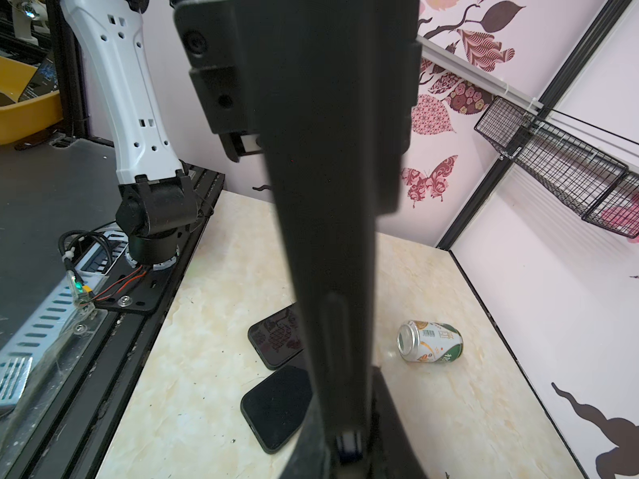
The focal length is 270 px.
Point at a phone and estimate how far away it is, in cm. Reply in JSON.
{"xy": [273, 335], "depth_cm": 42.1}
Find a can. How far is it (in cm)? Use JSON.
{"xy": [428, 341], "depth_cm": 47.1}
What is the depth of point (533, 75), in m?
0.689
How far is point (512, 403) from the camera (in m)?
0.524
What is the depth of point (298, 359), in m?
0.407
